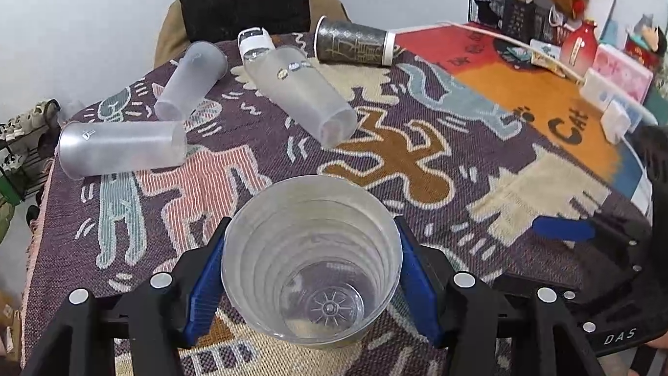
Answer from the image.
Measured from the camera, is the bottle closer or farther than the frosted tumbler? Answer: farther
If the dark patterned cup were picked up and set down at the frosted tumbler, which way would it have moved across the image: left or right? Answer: left
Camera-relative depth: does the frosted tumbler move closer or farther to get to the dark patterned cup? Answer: farther
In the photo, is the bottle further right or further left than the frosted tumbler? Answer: right
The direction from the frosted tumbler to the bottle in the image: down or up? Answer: up
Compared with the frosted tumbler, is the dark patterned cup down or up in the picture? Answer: up
